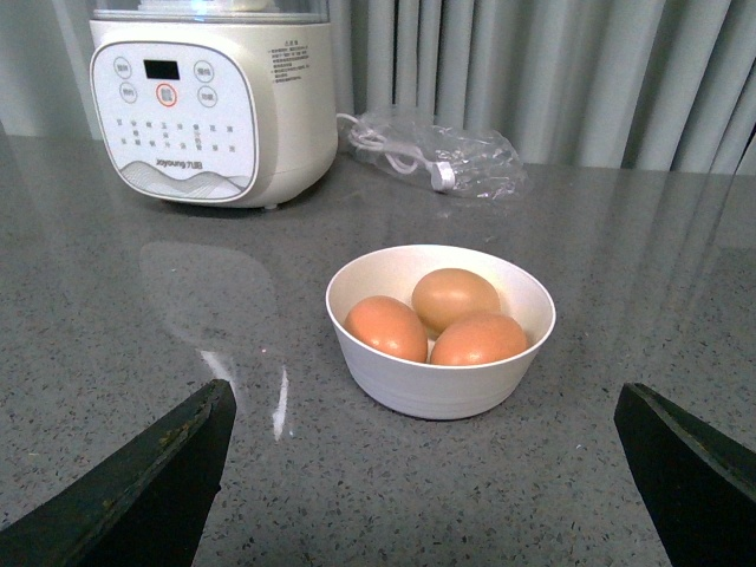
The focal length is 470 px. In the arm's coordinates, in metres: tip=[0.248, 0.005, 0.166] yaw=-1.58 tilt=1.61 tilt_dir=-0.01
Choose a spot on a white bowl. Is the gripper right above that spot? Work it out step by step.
White bowl: at (438, 384)
Going straight down, the gripper lands: below the picture
Gap right in the picture: about 0.017 m
Gap up in the picture: about 0.089 m
Picture right, in the arm's axes = (cos(yaw), sin(yaw)) = (cos(-1.58), sin(-1.58)) = (-0.009, -1.000)
Picture up, in the arm's axes = (-sin(yaw), cos(yaw)) = (1.000, -0.009)
Move = gap right * picture right + gap up * picture up = 0.017 * (-0.009, -1.000) + 0.089 * (1.000, -0.009) = (0.089, -0.018) m
New position = tip + move = (0.248, 0.005) + (0.089, -0.018) = (0.337, -0.013) m
Distance to move = sqrt(0.089^2 + (-0.018)^2) = 0.091 m
Lined up (within 0.02 m)? 0.091 >= 0.02, so no
